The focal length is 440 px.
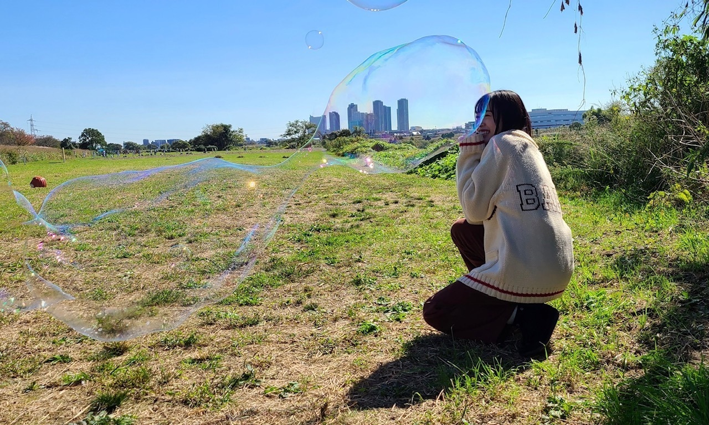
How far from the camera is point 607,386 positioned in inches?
91.6

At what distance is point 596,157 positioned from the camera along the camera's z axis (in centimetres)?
818

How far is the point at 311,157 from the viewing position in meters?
4.07

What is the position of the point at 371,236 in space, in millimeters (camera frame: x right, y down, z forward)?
(248, 335, 6238)

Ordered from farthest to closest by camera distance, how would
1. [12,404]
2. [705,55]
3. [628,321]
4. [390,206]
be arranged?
[390,206]
[705,55]
[628,321]
[12,404]

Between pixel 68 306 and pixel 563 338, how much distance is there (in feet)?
11.1

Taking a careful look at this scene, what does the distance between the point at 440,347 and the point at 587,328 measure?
3.39 feet

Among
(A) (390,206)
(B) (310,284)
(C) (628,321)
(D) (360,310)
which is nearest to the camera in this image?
(C) (628,321)

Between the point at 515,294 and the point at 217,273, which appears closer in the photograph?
the point at 515,294

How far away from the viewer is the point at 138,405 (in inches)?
98.3

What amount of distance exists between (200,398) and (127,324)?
34.9 inches

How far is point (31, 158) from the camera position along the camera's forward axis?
1347 inches

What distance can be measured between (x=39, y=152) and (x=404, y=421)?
44.4 m

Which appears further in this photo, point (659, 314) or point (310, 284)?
point (310, 284)

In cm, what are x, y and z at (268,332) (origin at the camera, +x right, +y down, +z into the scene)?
(-66, 93, 338)

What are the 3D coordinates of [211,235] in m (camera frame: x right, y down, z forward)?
(-1.70, 0.27, 5.21)

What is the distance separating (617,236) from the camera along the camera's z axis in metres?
5.06

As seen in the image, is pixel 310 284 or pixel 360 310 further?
pixel 310 284

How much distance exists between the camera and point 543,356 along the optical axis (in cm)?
278

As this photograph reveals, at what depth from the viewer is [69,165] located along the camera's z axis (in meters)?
27.2

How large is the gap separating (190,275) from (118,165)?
24431 mm

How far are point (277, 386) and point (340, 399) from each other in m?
0.42

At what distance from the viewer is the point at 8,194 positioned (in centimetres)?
1268
